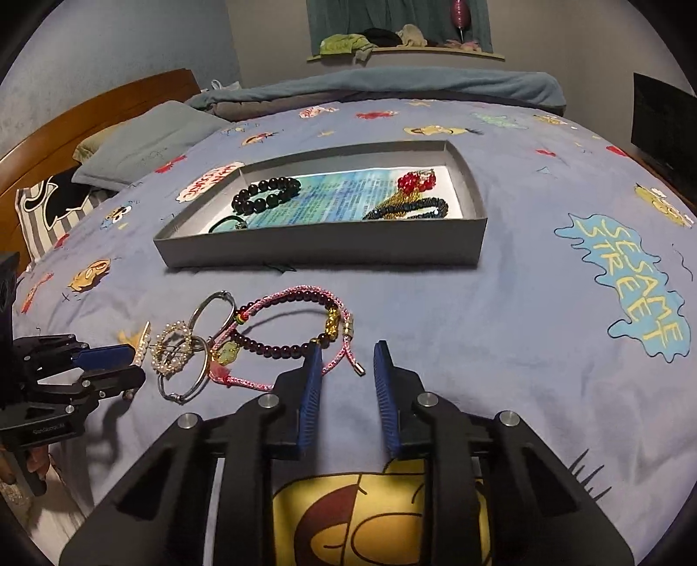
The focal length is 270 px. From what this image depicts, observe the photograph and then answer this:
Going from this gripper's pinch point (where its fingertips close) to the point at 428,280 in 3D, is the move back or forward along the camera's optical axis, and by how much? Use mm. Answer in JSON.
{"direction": "forward", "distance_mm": 33}

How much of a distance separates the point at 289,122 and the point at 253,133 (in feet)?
0.406

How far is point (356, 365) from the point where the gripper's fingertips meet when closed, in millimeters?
5

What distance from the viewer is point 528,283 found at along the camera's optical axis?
0.471 feet

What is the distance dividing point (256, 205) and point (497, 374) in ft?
0.912

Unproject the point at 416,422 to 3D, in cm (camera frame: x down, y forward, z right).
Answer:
(4.1, 7.1, 2.1)

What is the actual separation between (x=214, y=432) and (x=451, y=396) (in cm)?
9.7

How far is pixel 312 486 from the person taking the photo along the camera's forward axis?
89mm

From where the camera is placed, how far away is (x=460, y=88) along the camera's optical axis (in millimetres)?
788

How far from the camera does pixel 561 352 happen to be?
10.6 centimetres

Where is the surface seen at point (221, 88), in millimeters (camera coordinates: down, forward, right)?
(-1558, 1523, -976)

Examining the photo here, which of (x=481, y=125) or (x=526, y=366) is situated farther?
(x=481, y=125)

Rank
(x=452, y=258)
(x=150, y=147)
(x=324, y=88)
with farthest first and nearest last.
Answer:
(x=324, y=88)
(x=150, y=147)
(x=452, y=258)

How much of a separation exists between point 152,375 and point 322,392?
126mm

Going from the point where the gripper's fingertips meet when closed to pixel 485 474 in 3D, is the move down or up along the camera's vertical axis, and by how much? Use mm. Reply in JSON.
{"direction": "down", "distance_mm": 21}

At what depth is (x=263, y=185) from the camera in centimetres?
33.1

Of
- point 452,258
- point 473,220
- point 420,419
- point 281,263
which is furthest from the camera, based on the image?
point 281,263

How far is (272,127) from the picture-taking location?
2.411ft

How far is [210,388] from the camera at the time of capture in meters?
0.128

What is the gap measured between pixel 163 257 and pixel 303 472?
245 millimetres

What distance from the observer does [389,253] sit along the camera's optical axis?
17.2 centimetres

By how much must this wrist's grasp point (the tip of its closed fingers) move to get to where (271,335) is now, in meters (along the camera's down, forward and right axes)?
(-0.008, 0.020, -0.044)

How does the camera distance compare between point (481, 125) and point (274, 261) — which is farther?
point (481, 125)

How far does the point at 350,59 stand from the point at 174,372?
241.5 centimetres

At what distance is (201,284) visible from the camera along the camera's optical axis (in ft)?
0.674

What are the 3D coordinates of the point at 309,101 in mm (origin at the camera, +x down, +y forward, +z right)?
(-802, 962, -159)

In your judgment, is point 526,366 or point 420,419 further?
point 526,366
